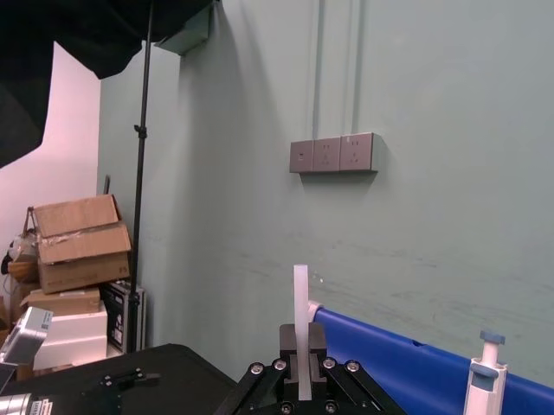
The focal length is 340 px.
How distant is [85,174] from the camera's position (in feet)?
7.626

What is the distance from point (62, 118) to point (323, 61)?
2021mm

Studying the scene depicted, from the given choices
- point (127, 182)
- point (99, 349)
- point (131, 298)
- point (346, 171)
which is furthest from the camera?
point (127, 182)

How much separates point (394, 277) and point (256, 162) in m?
0.572

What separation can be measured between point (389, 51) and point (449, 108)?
0.205m

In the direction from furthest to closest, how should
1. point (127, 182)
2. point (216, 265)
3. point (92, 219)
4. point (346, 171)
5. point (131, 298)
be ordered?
point (127, 182) > point (92, 219) > point (216, 265) > point (131, 298) > point (346, 171)

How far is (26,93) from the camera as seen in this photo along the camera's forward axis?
42.02 inches

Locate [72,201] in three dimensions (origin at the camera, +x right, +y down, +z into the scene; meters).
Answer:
(-1.006, -0.054, 1.635)

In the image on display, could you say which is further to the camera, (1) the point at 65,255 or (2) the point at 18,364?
(1) the point at 65,255

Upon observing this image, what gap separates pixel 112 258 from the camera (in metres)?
1.691

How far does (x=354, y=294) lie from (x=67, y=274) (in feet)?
4.660

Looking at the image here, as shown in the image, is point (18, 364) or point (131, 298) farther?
point (131, 298)

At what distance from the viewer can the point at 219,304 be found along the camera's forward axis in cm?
125.8

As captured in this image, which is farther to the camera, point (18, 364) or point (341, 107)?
point (341, 107)

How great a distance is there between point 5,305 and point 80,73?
5.072ft

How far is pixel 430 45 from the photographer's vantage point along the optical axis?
0.706 meters

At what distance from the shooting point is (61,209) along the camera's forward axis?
160.2cm

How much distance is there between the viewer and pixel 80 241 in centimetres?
160.3

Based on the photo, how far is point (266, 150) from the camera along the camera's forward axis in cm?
107.7

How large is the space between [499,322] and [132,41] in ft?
4.187

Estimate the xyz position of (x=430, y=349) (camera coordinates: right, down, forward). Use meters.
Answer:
(0.148, 0.135, 0.334)

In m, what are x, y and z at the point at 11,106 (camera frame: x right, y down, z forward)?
(-0.835, -0.331, 1.049)

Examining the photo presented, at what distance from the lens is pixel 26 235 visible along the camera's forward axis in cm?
155.1
